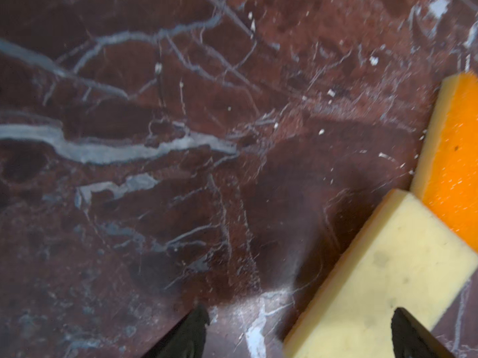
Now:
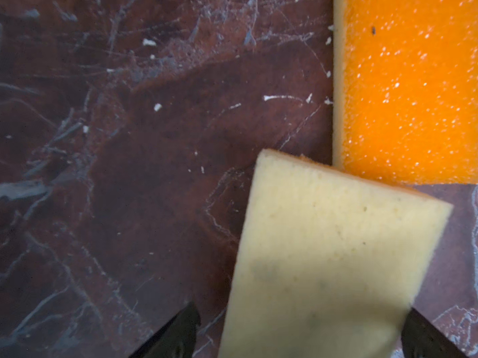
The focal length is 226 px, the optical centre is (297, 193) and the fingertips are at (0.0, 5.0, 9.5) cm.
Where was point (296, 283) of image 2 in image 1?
[393, 274]
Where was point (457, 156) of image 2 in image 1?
[476, 234]
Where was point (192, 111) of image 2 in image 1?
[339, 143]
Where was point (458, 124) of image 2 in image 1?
out of view
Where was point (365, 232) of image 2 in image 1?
[439, 257]
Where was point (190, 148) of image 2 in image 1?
[329, 165]
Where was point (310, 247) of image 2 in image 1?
[409, 255]
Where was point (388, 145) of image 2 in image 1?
[447, 213]
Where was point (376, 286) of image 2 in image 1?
[432, 292]
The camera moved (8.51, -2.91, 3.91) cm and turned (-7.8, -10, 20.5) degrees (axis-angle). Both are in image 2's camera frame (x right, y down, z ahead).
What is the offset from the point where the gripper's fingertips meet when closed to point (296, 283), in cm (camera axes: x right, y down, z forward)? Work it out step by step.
Same point in image 1: (393, 274)
Lens distortion: small
With the camera's turn undone = (393, 274) rotated by (7.8, 10, -20.5) degrees = (459, 200)
Parallax in x = 459 - 296 = 163 px
Pixels from centre = 459 - 297 = 162 px
Depth = (focal length × move right - pixels from centre × move ahead) / parallax = (226 × 8.51 - 162 × 3.91) / 163 = (1923.26 - 633.42) / 163 = 1289.84 / 163 = 7.9 cm
Right of the camera ≈ 0.0 cm
Down from the camera ≈ 3.0 cm
From the fingertips = (right, down, depth) - fingertips = (0.0, 3.0, 7.9) - (0.0, 5.0, 9.5) = (0.0, -2.0, -1.6) cm
If I closed now, would that point be between the fingertips? no
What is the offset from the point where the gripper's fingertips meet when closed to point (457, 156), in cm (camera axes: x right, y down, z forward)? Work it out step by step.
Same point in image 1: (476, 234)
Lens distortion: small
With the camera's turn undone = (476, 234) rotated by (7.8, 10, -20.5) degrees = (550, 123)
Parallax in x = 550 - 457 = 93 px
Pixels from centre = 550 - 297 = 253 px
Depth = (focal length × move right - pixels from centre × move ahead) / parallax = (226 × 8.51 - 253 × 3.91) / 93 = (1923.26 - 989.23) / 93 = 934.03 / 93 = 10.0 cm
Right of the camera = (x - centre x) × depth / focal length = (457 - 297) × 10.0 / 226 = 7.1 cm
Down from the camera = (y - centre y) × depth / focal length = (156 - 193) × 10.0 / 226 = -1.6 cm
From the fingertips = (right, down, depth) - fingertips = (7.1, -1.6, 10.0) - (0.0, 5.0, 9.5) = (7.1, -6.6, 0.5) cm
If I closed now, would that point be between the fingertips? no
